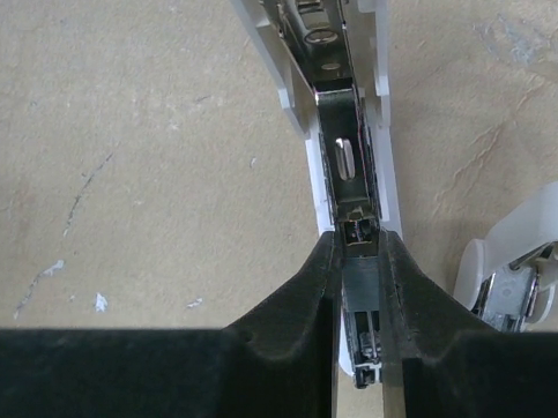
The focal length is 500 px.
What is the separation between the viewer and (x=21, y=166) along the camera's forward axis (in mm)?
204

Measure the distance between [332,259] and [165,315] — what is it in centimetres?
10.7

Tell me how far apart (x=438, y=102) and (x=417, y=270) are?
0.089 metres

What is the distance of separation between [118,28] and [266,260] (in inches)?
3.92

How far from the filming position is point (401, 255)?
0.388 feet

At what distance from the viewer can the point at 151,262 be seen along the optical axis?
202mm

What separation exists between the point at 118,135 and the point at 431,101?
11.6cm

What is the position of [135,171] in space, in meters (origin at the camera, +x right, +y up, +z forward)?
(-0.052, 0.014, 0.197)

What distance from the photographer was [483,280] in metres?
0.156

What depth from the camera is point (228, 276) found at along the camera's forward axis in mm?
198

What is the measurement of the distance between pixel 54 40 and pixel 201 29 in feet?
0.176

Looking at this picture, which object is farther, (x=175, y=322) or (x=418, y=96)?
(x=175, y=322)

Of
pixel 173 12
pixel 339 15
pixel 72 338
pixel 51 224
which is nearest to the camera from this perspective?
pixel 72 338

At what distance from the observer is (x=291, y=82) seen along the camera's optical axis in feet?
0.388

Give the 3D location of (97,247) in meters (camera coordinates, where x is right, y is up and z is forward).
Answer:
(-0.067, -0.014, 0.204)

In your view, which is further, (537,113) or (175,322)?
(175,322)

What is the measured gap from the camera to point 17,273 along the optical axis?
212mm

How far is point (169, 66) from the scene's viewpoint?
0.189m

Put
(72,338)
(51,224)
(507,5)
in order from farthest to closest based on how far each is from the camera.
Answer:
(51,224), (507,5), (72,338)

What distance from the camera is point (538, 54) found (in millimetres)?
165

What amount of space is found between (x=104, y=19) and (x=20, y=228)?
8.5 centimetres

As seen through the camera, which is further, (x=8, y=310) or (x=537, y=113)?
(x=8, y=310)

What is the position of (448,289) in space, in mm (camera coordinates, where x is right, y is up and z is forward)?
(64, -31, 184)
